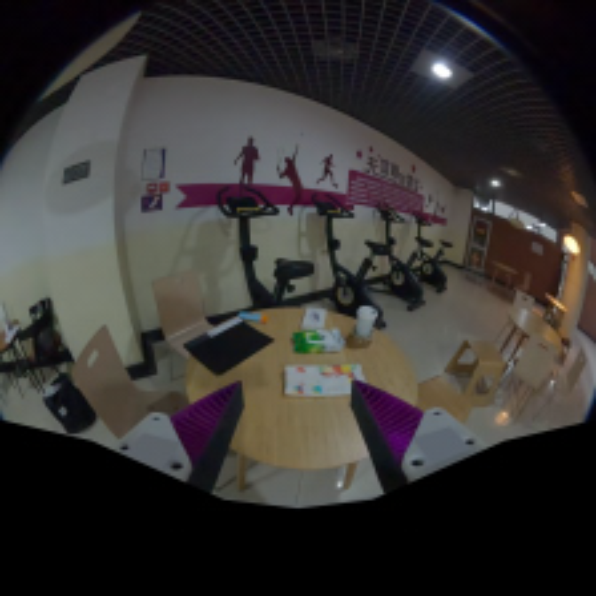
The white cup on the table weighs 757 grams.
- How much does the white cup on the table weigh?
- The white cup weighs 757 grams.
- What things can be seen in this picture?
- There are wooden tables and chairs, exercise bikes, a dark mat, a green and white packet, a white cup, a patterned cloth-like item, and a wall with sports figures.
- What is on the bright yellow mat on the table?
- The mat is black, not yellow, and nothing much is on it.
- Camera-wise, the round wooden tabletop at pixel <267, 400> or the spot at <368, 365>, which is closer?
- The round wooden tabletop at pixel <267, 400>
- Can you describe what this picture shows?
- A two-jawed gripper with purple pads faces a round wooden table holding a few items, in a room with a row of exercise bikes along a decorated wall.
